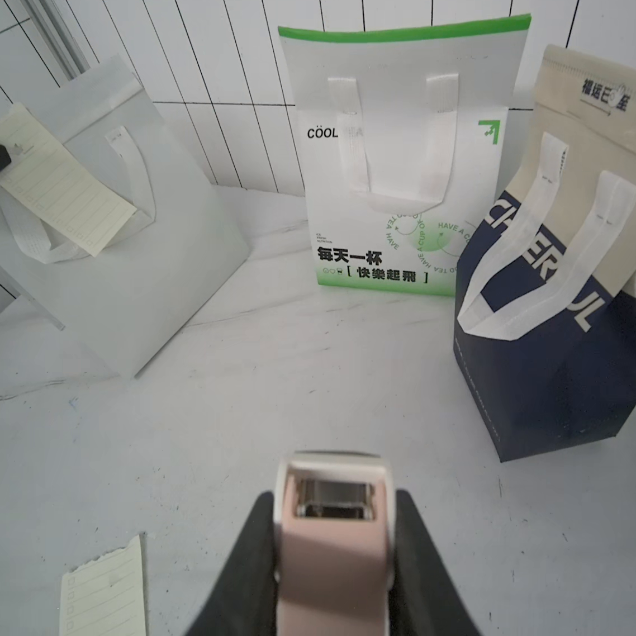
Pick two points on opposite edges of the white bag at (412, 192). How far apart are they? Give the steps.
Real size ≈ 24.9 cm
Opposite edges: (404, 29), (418, 292)
Apparent size = √((418 − 404)² + (292 − 29)²) = 263 px
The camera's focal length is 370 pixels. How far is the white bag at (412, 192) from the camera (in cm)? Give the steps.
Depth = focal length × real size ÷ apparent size = 370 × 24.9 ÷ 263 = 35.0 cm
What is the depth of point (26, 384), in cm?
48.8
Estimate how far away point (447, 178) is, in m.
0.36
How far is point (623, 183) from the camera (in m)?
0.19
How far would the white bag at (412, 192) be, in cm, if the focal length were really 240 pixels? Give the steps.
Depth = focal length × real size ÷ apparent size = 240 × 24.9 ÷ 263 = 22.7 cm
